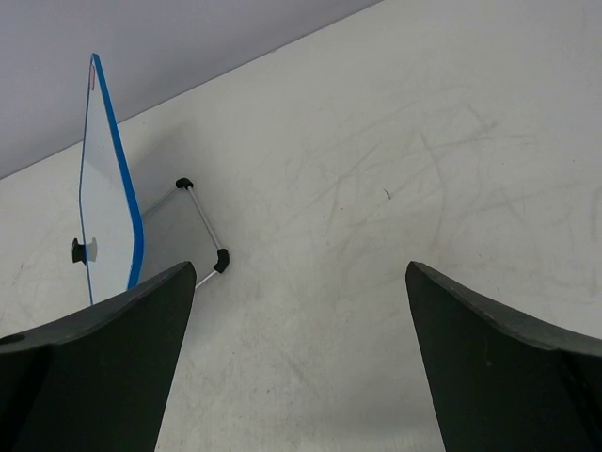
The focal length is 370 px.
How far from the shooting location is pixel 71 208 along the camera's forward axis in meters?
0.56

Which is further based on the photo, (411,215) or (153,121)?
(153,121)

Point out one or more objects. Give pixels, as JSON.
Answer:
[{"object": "thin wire stand", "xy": [222, 258]}]

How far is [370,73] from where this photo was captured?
16.25 inches

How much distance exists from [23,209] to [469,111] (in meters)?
0.70

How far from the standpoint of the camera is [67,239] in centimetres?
52.3

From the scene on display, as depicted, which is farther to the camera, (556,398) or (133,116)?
(133,116)

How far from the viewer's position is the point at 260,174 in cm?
41.4

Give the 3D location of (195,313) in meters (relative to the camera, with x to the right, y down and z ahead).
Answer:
(-0.107, 0.082, 0.366)

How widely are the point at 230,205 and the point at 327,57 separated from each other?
0.23 metres

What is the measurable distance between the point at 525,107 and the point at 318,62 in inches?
9.90

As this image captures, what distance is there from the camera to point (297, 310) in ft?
1.05

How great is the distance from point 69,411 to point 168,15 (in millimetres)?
541

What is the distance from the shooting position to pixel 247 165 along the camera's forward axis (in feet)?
1.41

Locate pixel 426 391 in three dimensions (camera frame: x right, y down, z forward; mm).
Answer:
(86, 111, 252)

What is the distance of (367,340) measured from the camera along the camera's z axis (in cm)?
28.4

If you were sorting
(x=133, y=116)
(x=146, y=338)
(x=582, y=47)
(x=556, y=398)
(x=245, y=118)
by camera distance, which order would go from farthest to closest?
1. (x=133, y=116)
2. (x=245, y=118)
3. (x=582, y=47)
4. (x=146, y=338)
5. (x=556, y=398)

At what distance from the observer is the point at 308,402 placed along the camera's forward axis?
28.3 centimetres
